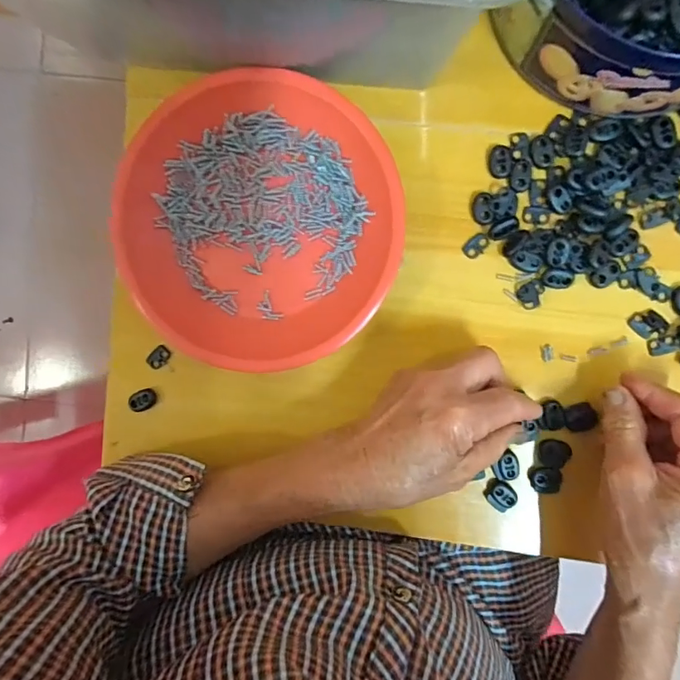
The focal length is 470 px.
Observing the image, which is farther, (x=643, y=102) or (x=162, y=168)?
(x=162, y=168)

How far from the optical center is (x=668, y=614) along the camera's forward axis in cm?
26.4

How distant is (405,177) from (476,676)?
32.5cm

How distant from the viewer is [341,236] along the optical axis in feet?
1.09

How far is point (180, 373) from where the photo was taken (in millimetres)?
349

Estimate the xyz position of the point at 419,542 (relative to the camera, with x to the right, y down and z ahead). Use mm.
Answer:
(61, 157, 364)

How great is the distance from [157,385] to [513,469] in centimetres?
26.9

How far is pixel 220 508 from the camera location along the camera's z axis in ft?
0.97

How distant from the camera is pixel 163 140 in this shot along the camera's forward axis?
323 mm

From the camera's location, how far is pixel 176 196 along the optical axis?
1.090 ft

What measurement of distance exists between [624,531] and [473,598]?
13.6 centimetres

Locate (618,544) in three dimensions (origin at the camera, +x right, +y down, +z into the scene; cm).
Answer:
(16.2, 11.9, 27.3)

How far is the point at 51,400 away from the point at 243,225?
2.512 feet

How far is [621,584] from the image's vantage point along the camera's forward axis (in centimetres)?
27.4

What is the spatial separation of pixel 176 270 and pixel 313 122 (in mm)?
141

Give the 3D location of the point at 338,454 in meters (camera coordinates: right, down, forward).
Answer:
(-0.001, 0.071, 0.289)

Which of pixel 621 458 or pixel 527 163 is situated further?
pixel 527 163

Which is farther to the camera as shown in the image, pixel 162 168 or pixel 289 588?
pixel 162 168

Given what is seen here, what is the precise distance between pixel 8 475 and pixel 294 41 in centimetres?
58.5

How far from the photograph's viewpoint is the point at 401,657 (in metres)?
0.27

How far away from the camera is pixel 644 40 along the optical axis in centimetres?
25.1
